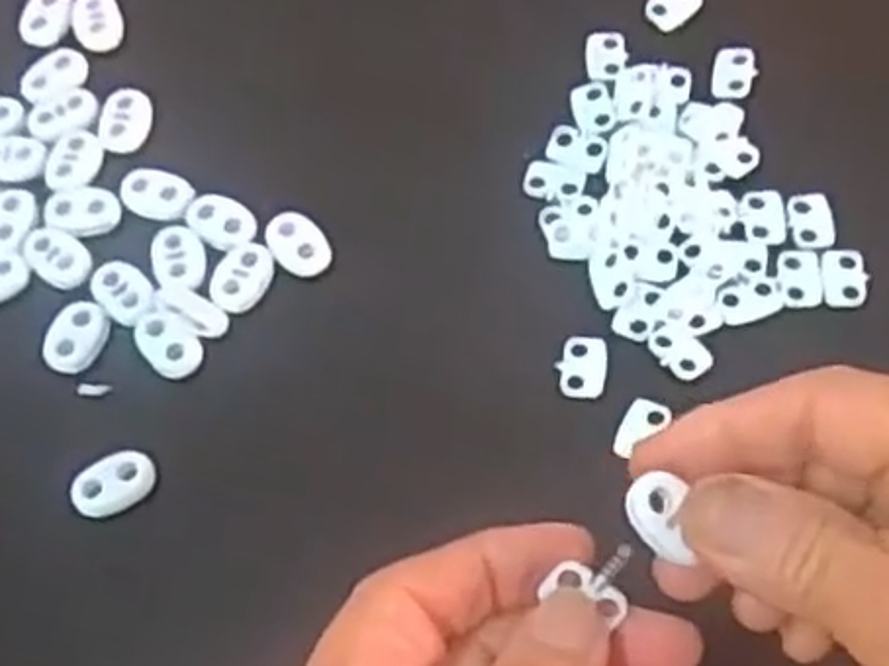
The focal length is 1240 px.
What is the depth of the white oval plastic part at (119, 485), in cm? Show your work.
Edges: (73, 508), (154, 463)
True size ≈ 2.6 cm
Size in the image = √((154 - 73)² + (508 - 463)²) = 93 px
Depth = focal length · true size / size in the image = 1240 · 2.6 / 93 = 34.7 cm
